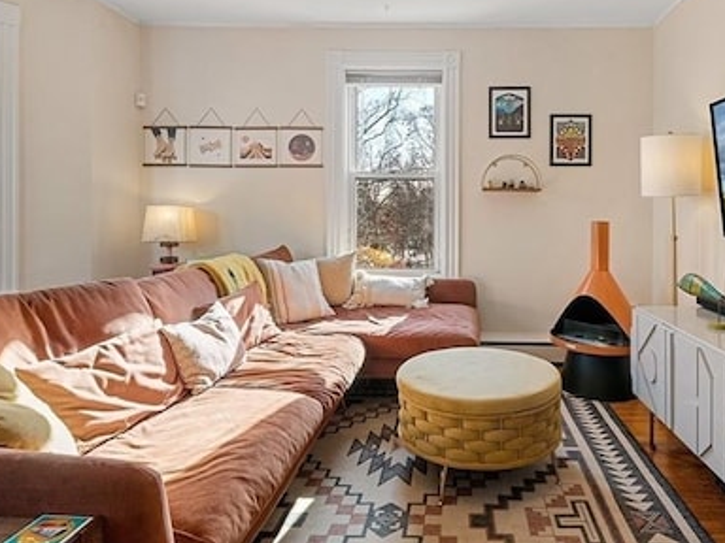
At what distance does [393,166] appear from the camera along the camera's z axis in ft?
12.9

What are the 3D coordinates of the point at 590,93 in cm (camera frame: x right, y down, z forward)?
(172, -135, 348)

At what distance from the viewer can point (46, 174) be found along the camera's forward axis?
3.62 meters

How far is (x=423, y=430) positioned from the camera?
2.13 m

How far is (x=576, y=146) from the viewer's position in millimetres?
3532

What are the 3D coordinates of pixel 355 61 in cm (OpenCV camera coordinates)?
(-3, -162, 381)

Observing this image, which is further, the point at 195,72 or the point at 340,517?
the point at 195,72

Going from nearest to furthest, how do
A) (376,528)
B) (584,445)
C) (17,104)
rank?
(376,528) < (584,445) < (17,104)

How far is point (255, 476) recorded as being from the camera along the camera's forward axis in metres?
1.65

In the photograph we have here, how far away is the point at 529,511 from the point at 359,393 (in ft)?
5.08

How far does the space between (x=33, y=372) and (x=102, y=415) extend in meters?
0.25

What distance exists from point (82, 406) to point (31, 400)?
199 millimetres

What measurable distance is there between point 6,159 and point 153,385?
2.19 metres

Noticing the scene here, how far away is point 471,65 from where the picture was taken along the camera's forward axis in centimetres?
364

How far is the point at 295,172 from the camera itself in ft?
13.2

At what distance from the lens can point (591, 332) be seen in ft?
10.0

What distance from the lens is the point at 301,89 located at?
392cm

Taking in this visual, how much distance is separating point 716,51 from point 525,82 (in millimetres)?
1379

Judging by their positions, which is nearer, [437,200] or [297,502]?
[297,502]

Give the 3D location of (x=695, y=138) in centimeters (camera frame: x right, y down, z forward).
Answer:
(188, -75, 251)

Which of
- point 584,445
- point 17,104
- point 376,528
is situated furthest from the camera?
point 17,104

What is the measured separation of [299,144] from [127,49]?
4.56ft

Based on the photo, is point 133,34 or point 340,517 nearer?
point 340,517
